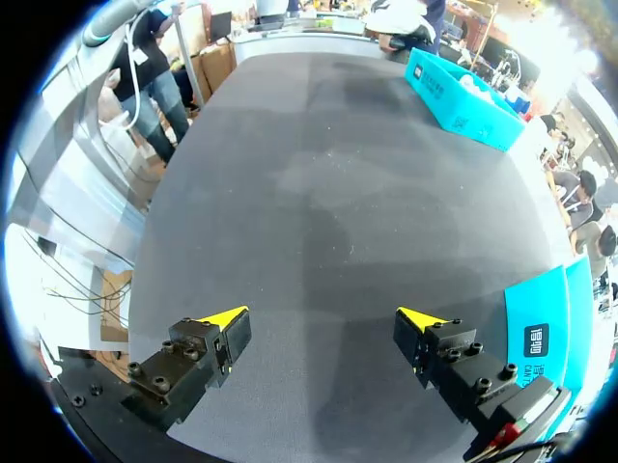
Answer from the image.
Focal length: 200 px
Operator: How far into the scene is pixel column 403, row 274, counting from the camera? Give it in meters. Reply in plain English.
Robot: Relative to the camera, pixel column 403, row 274 sits at a depth of 0.257 m.
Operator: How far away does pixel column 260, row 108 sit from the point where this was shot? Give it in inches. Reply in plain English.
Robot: Seen from the camera, pixel column 260, row 108 lies at a depth of 15.5 in.
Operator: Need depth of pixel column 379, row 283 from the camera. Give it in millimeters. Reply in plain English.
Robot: Pixel column 379, row 283 has a depth from the camera of 251 mm.
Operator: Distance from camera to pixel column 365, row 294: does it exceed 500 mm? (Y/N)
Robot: N
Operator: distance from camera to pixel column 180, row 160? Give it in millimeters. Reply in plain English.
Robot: Pixel column 180, row 160 lies at roughly 323 mm from the camera.
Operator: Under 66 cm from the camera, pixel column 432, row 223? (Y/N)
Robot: Y
